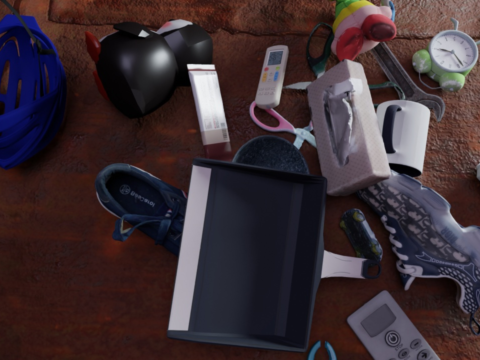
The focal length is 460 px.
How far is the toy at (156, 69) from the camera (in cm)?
71.6
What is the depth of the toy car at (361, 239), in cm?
67.9
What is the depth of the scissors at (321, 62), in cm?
75.7
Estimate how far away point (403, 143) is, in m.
0.641
